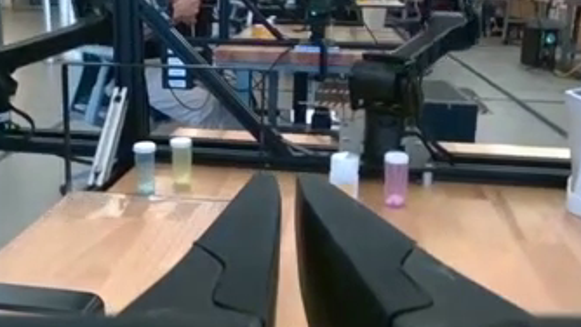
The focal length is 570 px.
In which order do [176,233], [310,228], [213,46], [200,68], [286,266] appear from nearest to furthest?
[310,228]
[176,233]
[286,266]
[200,68]
[213,46]

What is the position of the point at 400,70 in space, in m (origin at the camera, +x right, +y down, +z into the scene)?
(0.141, -0.122, 0.735)

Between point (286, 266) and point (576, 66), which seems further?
point (576, 66)

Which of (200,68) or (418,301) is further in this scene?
(200,68)

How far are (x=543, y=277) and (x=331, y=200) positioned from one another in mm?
515

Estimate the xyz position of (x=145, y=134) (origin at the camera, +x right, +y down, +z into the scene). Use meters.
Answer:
(-0.220, -0.044, 0.831)

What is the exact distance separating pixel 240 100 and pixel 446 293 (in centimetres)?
74.6

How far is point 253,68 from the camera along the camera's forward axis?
2278 mm

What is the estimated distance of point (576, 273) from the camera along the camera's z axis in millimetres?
558

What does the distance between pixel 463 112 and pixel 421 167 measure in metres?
2.03

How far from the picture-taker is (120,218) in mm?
521

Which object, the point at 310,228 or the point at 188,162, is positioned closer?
the point at 310,228

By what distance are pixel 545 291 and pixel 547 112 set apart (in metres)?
4.02

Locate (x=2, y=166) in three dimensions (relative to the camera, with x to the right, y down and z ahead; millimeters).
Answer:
(-1759, 20, 3287)

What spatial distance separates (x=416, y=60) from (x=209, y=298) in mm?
737

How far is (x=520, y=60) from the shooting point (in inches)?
223.04

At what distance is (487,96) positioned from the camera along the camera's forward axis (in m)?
4.43

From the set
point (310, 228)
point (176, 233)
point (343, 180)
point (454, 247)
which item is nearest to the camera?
point (310, 228)

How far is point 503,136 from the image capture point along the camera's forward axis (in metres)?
3.56

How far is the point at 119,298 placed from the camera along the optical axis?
0.39 meters

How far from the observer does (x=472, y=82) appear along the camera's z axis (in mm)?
4691

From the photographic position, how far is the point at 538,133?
3.63 meters

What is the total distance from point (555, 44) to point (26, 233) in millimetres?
5538
